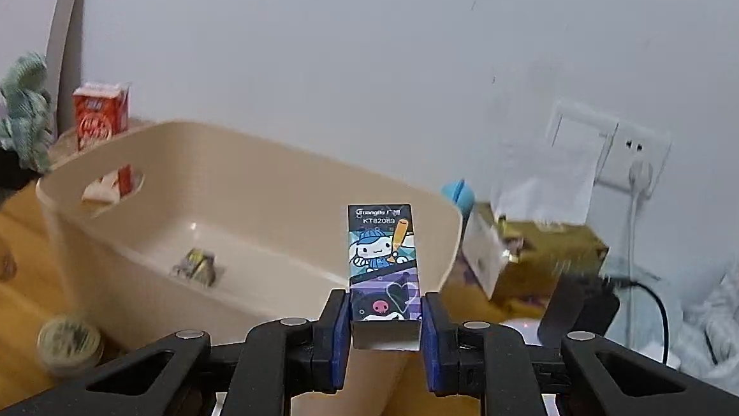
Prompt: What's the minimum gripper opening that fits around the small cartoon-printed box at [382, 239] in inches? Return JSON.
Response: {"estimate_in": 0.8}

